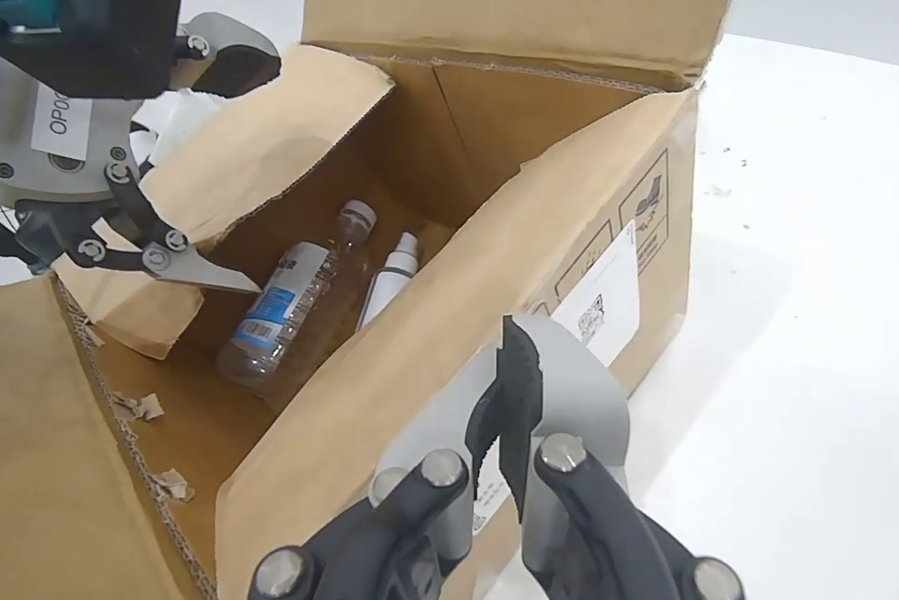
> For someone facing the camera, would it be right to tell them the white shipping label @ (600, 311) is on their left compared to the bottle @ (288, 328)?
yes
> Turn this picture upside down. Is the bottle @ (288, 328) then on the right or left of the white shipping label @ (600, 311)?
right
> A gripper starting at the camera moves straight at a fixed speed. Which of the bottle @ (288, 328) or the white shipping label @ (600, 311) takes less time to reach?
the white shipping label
